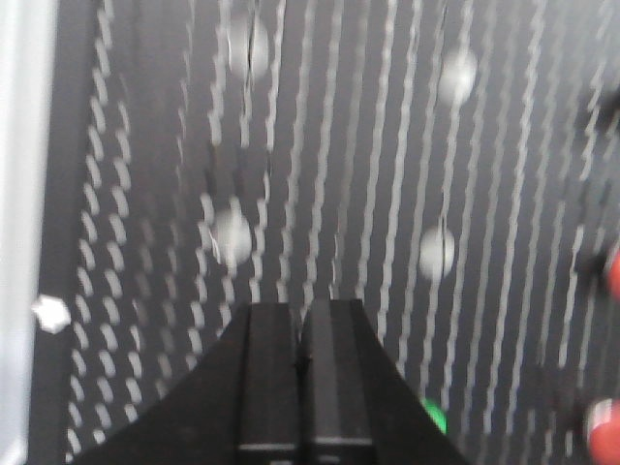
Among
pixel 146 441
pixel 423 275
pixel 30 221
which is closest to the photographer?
pixel 146 441

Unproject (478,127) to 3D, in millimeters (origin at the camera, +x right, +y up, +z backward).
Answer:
(112, 53, -299)

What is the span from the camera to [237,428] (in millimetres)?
70

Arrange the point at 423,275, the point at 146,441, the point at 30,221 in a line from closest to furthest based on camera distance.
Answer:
the point at 146,441
the point at 30,221
the point at 423,275

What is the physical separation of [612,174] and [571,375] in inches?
5.42

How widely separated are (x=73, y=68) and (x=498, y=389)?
33.0cm

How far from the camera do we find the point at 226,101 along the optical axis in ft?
0.921

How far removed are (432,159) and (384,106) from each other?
45 millimetres

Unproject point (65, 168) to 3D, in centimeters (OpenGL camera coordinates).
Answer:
(-13.4, 2.5, -27.6)

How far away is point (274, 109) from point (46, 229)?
149mm

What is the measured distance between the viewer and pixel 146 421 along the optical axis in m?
0.069

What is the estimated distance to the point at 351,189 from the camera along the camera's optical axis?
0.294m

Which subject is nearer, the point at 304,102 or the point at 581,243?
the point at 304,102

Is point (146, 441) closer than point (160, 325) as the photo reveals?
Yes

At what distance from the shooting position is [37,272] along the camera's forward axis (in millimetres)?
278

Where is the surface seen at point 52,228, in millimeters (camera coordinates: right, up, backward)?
(-142, -9, -277)

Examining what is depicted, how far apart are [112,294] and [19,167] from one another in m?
0.088

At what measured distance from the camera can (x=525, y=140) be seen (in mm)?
303

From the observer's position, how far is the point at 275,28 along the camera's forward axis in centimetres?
27.9

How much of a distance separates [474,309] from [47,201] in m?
0.269

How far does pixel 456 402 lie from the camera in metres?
0.315

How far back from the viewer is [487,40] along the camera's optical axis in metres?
0.293

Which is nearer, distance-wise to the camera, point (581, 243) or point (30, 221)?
point (30, 221)
